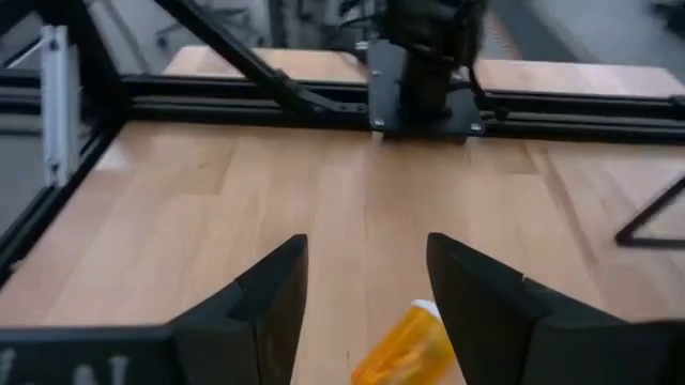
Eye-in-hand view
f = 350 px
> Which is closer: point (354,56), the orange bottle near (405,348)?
The orange bottle near (405,348)
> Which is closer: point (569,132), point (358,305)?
Point (358,305)
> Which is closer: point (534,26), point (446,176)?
Point (446,176)
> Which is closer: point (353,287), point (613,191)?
Point (353,287)
